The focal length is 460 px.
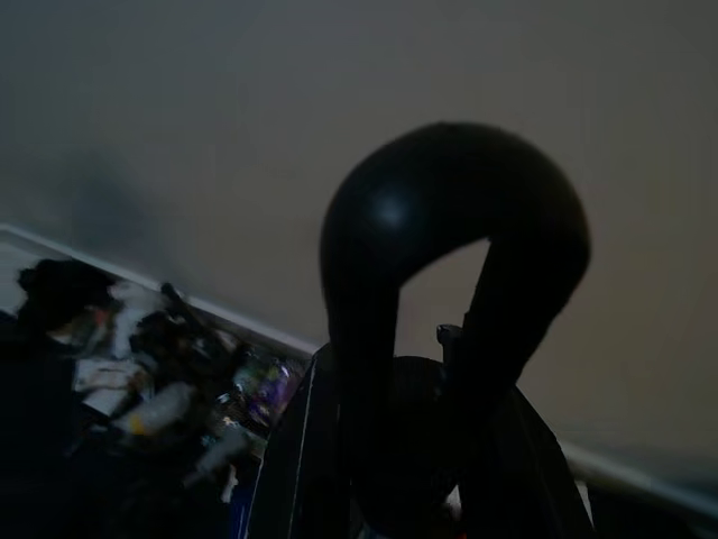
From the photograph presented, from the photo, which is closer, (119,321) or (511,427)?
(511,427)

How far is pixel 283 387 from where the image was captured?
0.705 meters

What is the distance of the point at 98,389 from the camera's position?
0.767 meters

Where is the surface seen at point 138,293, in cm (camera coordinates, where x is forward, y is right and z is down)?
(81.9, -39.4, 5.0)

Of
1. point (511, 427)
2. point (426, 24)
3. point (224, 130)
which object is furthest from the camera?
point (224, 130)

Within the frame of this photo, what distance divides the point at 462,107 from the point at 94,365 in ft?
2.503

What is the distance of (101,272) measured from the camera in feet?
2.868

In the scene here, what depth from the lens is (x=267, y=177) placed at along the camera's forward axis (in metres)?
0.400

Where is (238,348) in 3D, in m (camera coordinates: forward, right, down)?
(0.764, -0.200, 0.139)

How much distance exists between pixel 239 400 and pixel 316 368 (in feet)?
2.213

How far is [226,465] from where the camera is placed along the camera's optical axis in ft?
2.234

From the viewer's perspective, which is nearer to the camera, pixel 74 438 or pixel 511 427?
pixel 511 427

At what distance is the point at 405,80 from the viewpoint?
0.880 feet

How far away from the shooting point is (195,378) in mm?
737

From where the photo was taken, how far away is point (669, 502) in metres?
0.546

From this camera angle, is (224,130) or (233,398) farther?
(233,398)

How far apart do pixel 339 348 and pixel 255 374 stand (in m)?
0.703

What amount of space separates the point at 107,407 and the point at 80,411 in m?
0.064

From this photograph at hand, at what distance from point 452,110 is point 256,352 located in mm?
580

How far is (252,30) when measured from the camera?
0.291 metres

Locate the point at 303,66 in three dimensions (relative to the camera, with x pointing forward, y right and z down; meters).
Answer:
(0.293, -0.035, -0.128)

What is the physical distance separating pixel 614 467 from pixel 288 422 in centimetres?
61.4

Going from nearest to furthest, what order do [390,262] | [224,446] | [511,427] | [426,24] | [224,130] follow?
[390,262], [511,427], [426,24], [224,130], [224,446]
